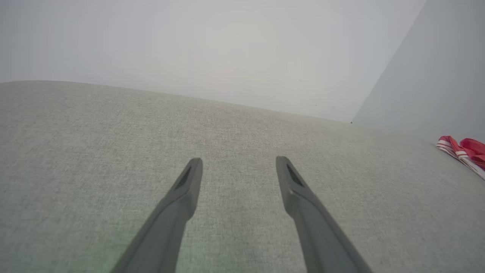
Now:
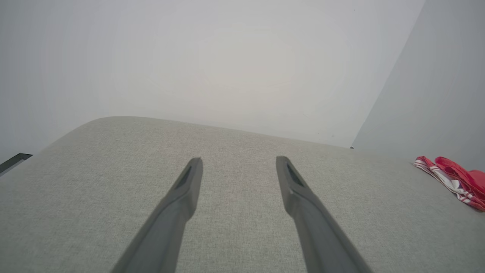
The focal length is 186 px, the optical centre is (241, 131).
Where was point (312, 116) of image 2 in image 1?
[307, 82]
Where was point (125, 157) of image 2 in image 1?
out of view
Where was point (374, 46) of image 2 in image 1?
out of view
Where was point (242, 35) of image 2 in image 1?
out of view
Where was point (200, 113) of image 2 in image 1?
[159, 75]
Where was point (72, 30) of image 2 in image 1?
out of view
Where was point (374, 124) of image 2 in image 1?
[377, 93]
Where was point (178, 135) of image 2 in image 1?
[103, 108]
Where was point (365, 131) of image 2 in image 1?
[366, 101]
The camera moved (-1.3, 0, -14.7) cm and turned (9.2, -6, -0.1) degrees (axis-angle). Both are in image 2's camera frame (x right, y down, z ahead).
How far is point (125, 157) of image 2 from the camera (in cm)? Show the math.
Match in image 1: out of view, so can't triangulate
Estimated depth ~ 30.7 cm
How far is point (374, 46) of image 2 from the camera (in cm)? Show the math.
Match in image 1: out of view, so can't triangulate
Estimated depth ~ 55.9 cm
